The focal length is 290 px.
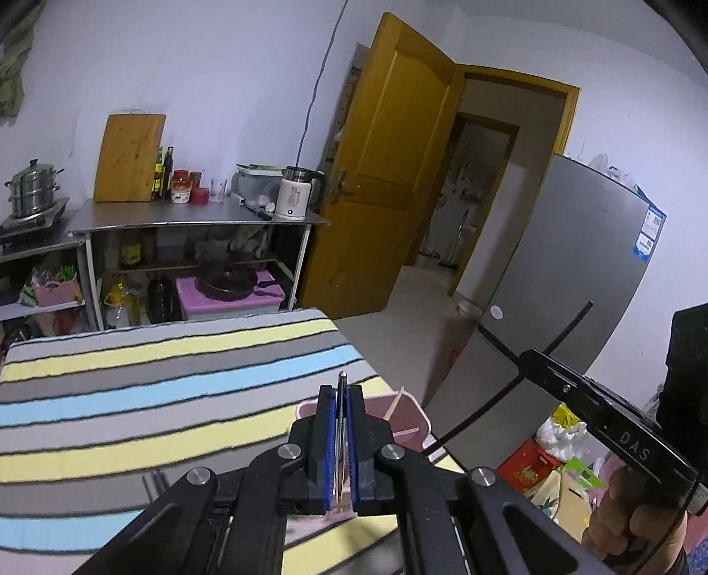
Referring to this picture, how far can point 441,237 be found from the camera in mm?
3831

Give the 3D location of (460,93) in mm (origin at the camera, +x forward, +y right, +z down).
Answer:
(1585, 729, -1347)

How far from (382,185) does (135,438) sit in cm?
165.3

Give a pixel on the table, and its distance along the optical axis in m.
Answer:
(108, 413), 0.288 m

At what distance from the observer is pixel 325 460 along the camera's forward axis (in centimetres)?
7.2

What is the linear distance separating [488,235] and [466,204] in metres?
1.293

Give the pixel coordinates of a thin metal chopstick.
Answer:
(342, 428)

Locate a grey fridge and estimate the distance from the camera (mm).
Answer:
(561, 280), 848 mm

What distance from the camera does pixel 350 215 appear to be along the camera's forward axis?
1622mm

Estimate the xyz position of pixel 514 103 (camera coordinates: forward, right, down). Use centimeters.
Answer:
(224.0, 165.1, -193.9)

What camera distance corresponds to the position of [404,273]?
10.798ft

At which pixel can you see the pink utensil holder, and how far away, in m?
(411, 416), 0.332 m

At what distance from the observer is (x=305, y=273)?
65.88 inches

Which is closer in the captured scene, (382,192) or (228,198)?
(228,198)

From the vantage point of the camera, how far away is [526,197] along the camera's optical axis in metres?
2.371

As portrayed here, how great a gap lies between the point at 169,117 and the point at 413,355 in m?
2.032

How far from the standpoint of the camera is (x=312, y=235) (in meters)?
1.592

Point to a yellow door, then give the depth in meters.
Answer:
(394, 175), 1.670 meters

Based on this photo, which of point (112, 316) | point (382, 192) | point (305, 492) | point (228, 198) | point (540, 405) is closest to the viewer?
point (305, 492)

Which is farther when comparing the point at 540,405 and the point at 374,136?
the point at 374,136

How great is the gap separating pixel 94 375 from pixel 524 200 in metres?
3.087

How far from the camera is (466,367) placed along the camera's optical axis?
3.856ft
